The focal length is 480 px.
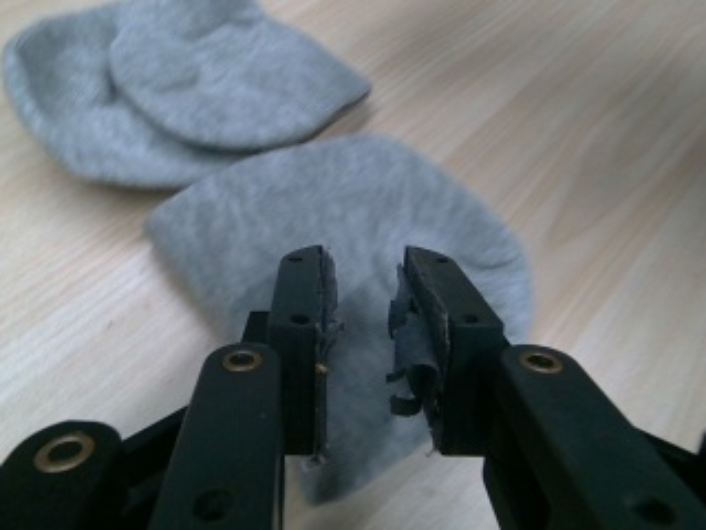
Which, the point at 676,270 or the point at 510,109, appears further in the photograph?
the point at 510,109

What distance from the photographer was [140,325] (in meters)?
0.114

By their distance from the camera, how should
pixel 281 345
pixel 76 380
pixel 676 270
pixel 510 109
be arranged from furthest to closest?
pixel 510 109, pixel 676 270, pixel 76 380, pixel 281 345

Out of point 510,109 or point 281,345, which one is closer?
point 281,345

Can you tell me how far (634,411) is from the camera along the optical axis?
130mm

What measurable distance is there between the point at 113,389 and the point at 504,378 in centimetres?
8.6

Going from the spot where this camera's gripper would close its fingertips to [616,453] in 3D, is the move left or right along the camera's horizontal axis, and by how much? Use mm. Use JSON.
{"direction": "right", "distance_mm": 24}

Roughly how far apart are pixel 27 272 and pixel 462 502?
118 mm

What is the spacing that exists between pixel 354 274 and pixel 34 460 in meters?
0.068

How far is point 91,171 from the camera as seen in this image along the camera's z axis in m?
0.112

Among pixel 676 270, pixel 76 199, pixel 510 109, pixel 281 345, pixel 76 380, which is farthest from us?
pixel 510 109

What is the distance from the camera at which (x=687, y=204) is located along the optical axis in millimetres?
172

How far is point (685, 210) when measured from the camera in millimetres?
170

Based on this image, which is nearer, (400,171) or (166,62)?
(400,171)

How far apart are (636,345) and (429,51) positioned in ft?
0.407

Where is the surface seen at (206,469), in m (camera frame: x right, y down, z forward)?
(-0.015, 0.021, 0.048)

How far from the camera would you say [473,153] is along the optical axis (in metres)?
0.163

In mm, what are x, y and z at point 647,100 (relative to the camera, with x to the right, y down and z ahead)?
(116, -65, 195)

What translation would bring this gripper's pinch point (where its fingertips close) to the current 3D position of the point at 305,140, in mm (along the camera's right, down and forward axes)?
(-17, -43, 28)

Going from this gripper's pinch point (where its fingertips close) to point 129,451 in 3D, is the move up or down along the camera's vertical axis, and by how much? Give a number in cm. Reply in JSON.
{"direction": "down", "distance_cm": 1.6}

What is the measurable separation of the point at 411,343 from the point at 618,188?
0.414 ft

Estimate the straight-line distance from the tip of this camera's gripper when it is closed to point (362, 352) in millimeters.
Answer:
16

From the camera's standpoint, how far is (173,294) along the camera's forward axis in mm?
119

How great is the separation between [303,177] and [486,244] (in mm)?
45

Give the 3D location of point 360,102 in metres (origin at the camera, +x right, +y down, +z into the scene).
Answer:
(0.002, -0.054, 0.160)

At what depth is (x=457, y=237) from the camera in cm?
11.3

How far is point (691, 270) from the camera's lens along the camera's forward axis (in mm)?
158
